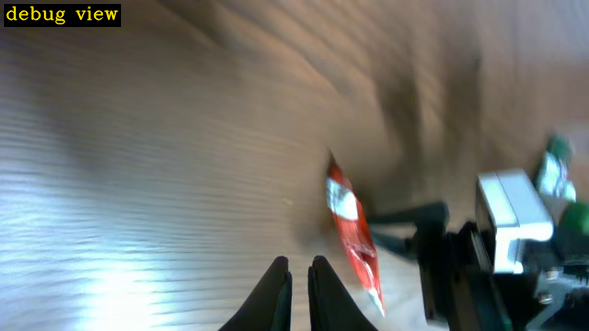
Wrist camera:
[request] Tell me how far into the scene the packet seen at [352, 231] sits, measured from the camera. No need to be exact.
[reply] Around 9 inches
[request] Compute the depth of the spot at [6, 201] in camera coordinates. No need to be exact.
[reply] Around 5 inches
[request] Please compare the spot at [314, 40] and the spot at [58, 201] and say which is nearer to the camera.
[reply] The spot at [58, 201]
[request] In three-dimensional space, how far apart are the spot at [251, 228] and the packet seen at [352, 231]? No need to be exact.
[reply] Around 3 inches
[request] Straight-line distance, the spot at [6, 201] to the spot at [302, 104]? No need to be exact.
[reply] Around 6 inches
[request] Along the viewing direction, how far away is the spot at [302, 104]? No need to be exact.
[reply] Around 8 inches
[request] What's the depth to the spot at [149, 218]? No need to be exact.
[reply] Around 6 inches
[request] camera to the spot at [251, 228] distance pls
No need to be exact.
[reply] Around 8 inches
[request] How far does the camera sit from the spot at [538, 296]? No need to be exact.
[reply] Around 7 inches
